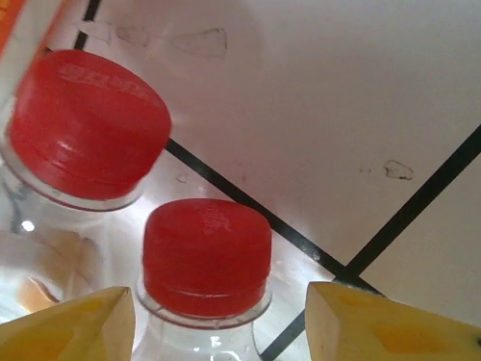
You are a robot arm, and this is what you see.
From the camera's viewpoint, on which side of the red-capped bottle seen at (202, 290) is the red cap seen at (90, 126) not located: left or right?
Options: right | left
Answer: right
Someone behind the camera is looking at the red cap seen at (90, 126). Which way should they turn their head to see the red-capped bottle seen at (202, 290), left or right?
Options: left | right
Answer: right
